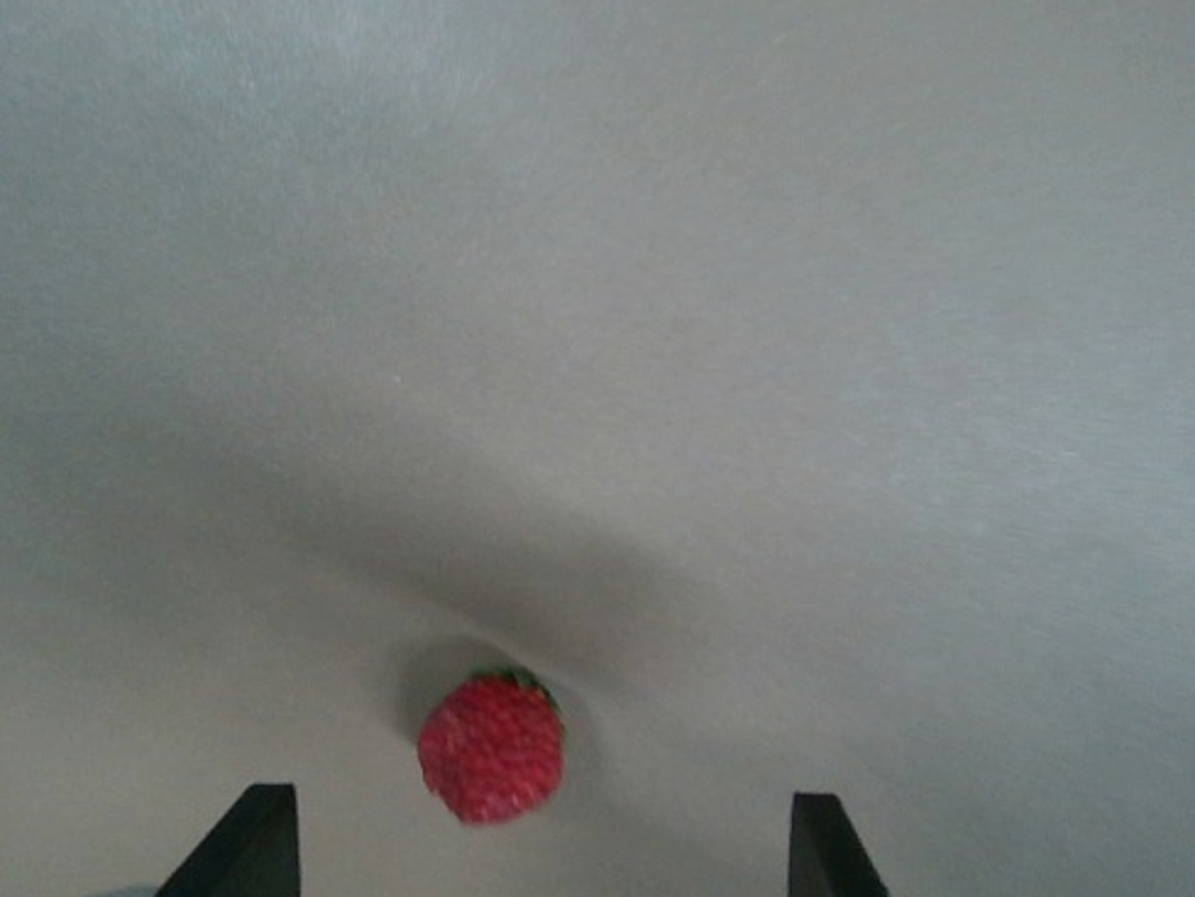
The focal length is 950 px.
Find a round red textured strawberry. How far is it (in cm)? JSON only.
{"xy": [489, 744], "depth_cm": 19.1}
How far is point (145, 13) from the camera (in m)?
0.190
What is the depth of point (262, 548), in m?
0.211
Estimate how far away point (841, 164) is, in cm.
19.1
